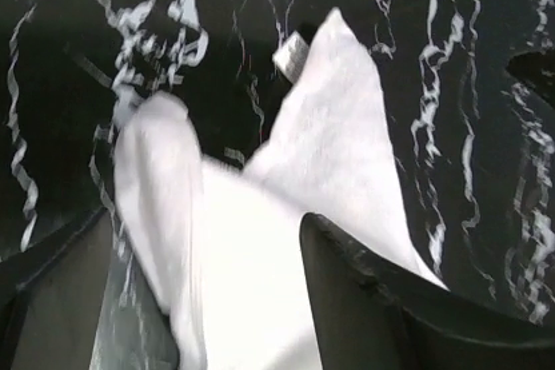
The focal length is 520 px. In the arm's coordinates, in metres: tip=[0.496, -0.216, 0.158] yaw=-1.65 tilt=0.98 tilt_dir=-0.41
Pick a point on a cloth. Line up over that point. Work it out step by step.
Cloth: pixel (212, 229)
Where the gripper would land: (92, 206)
Offset right in the picture ~ 0.070 m
Offset up in the picture ~ -0.014 m
Picture right, in the arm's axes = (cos(yaw), sin(yaw)) = (cos(-1.65), sin(-1.65)) = (-0.079, -0.997)
Picture up, in the arm's axes = (-sin(yaw), cos(yaw)) = (0.997, -0.079)
Move = offset right * picture right + offset up * picture up = 0.070 * (-0.079, -0.997) + (-0.014) * (0.997, -0.079) = (-0.019, -0.069) m
Goal = tip + move = (0.496, -0.216) + (-0.019, -0.069) = (0.477, -0.285) m
Length of the move = sqrt((-0.019)**2 + (-0.069)**2) = 0.072 m
Already lined up (within 0.02 m)? 0.072 >= 0.02, so no
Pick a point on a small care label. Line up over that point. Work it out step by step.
Small care label: pixel (288, 59)
Where the gripper would land: (92, 206)
Offset right in the picture ~ 0.120 m
Offset up in the picture ~ 0.090 m
Picture right, in the arm's axes = (cos(yaw), sin(yaw)) = (cos(-1.65), sin(-1.65)) = (-0.079, -0.997)
Picture up, in the arm's axes = (-sin(yaw), cos(yaw)) = (0.997, -0.079)
Move = offset right * picture right + offset up * picture up = 0.120 * (-0.079, -0.997) + 0.090 * (0.997, -0.079) = (0.080, -0.127) m
Goal = tip + move = (0.496, -0.216) + (0.080, -0.127) = (0.576, -0.343) m
Length of the move = sqrt(0.080**2 + (-0.127)**2) = 0.150 m
Already lined up (within 0.02 m)? 0.150 >= 0.02, so no
